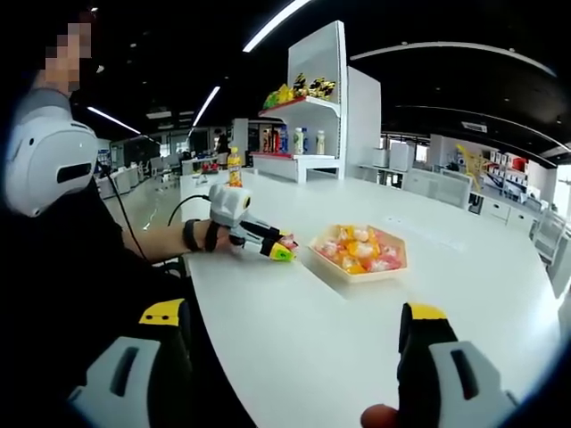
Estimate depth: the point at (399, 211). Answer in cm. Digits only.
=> 66.0
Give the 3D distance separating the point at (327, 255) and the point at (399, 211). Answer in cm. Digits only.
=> 48.0
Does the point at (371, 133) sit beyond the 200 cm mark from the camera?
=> yes
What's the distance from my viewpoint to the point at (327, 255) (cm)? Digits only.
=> 34.6
